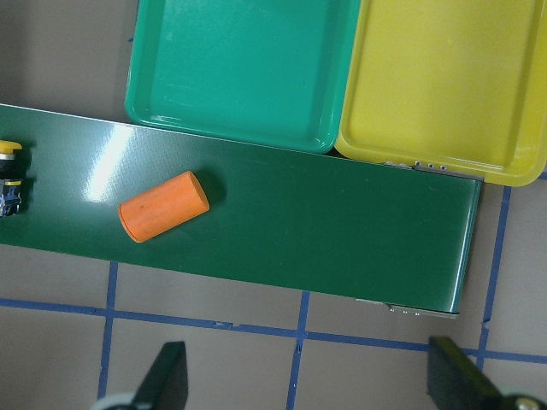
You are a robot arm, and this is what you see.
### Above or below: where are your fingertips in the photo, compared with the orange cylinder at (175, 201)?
below

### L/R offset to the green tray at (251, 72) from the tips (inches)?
left by 1.6 in

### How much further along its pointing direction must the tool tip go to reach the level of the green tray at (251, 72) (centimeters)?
34.6 cm

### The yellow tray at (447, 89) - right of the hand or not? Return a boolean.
true

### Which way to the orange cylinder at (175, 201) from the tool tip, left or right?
left

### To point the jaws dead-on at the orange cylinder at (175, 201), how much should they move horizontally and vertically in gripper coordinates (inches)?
left by 4.5 in / up by 1.4 in

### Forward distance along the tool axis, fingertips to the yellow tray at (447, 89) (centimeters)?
35.2 cm

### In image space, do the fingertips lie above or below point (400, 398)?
above

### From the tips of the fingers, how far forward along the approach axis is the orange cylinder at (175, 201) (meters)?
0.249 m

